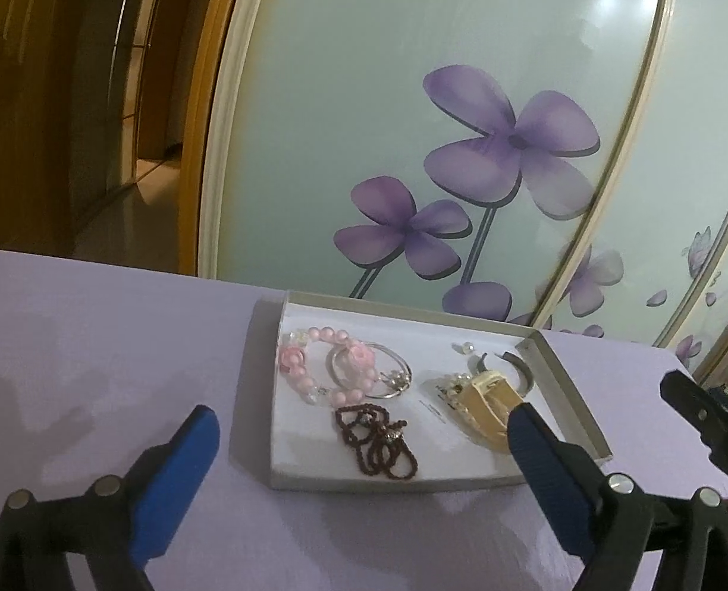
- Judging by depth only, is point (79, 119) nearer to the viewer than point (370, 305)?
- No.
- Which is nearer to the camera, would you say: the lilac table @ (68, 326) or point (509, 222)?
- The lilac table @ (68, 326).
- Distance of point (476, 477) from the lens? Use inches.
- Roughly 8.7 inches.
